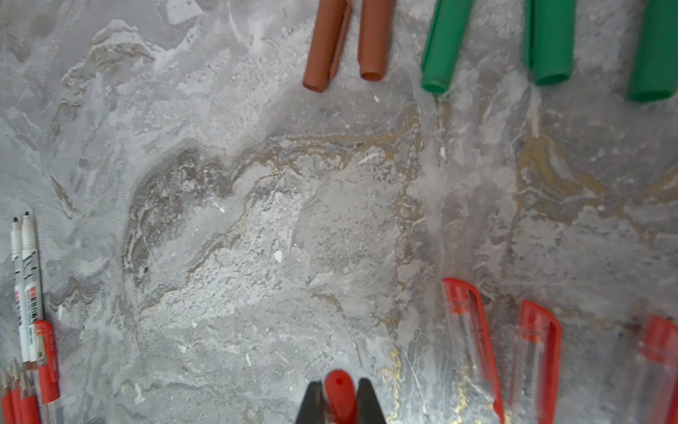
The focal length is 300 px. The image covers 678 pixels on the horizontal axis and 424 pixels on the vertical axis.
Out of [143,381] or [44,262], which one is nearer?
[143,381]

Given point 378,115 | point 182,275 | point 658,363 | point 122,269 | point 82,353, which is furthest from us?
point 82,353

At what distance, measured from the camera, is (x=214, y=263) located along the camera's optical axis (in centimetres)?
18.1

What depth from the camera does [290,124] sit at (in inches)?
6.29

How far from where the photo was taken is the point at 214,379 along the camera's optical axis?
0.584ft

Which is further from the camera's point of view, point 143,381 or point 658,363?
point 143,381

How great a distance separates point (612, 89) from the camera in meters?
0.10

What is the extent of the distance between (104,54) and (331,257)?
241 millimetres

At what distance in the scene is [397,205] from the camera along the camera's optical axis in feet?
0.44

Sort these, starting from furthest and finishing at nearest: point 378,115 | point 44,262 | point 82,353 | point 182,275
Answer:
1. point 44,262
2. point 82,353
3. point 182,275
4. point 378,115

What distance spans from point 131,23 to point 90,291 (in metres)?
0.19

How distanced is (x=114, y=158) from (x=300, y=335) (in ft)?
0.64

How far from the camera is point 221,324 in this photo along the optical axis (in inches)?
6.97

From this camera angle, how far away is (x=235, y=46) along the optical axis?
0.587ft

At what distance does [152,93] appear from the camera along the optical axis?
0.21 m

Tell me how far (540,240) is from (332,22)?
0.402 ft

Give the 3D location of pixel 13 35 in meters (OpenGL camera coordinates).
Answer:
(-0.330, 0.166, -0.315)

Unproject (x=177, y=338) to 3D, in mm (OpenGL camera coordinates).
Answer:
(-106, -77, -194)

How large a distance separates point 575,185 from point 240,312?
0.546 feet

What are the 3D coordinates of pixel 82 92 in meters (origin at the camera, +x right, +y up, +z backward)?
(-0.210, 0.091, -0.253)

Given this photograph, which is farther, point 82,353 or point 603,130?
point 82,353

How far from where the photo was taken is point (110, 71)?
0.771ft
